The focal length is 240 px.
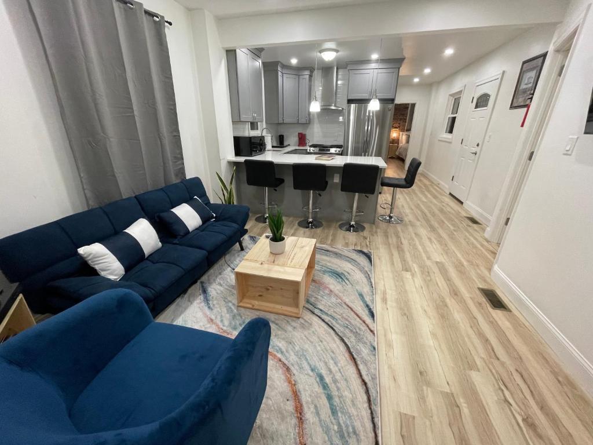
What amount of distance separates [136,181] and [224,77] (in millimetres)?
2027

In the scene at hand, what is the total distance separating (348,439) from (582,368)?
1.49 m

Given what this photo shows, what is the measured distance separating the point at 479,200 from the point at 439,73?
3.59 meters

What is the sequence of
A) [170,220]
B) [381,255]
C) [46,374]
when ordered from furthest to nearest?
1. [381,255]
2. [170,220]
3. [46,374]

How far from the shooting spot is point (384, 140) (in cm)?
505

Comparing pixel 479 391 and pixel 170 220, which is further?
pixel 170 220

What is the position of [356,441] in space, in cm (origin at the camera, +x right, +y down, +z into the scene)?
(29, 107, 117)

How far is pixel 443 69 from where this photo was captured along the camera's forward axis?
5.26 metres

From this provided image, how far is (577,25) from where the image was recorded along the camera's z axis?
185 cm

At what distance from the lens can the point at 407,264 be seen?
2.63m

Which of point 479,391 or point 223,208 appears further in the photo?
point 223,208

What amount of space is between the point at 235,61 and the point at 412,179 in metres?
2.97

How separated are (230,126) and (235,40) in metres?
1.06

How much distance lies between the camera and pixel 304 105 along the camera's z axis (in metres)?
5.41

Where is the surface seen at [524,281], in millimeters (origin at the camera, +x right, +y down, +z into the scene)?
(1897, 489, 1992)

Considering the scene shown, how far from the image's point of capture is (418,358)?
5.18 feet

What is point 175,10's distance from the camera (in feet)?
8.75

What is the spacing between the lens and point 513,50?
134 inches

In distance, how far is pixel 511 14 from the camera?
2311 mm

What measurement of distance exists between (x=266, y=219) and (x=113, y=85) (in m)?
2.31

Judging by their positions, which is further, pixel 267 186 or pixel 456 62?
pixel 456 62

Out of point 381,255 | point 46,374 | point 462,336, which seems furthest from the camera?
point 381,255

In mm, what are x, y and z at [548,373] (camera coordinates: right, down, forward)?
(1583, 949, 1506)
